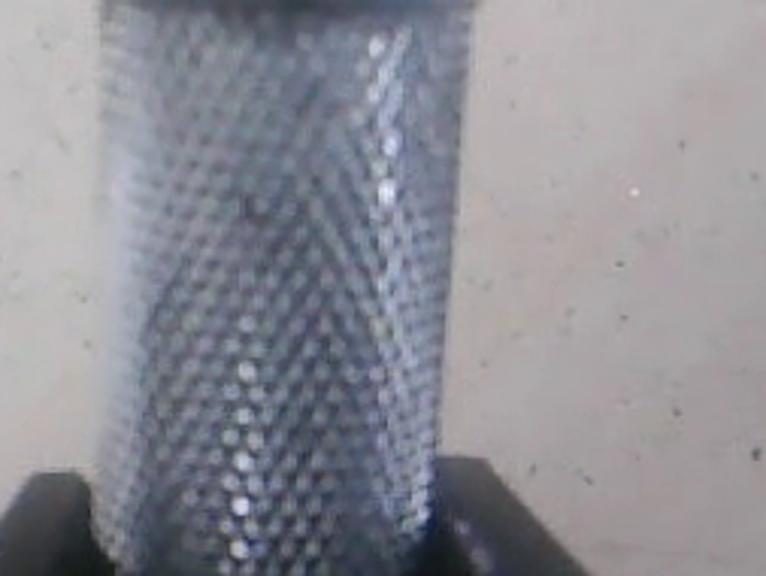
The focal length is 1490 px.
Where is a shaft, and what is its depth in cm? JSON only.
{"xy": [286, 122], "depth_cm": 9.2}
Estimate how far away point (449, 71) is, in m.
0.097
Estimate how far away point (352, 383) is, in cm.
9.7
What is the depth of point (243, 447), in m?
0.097
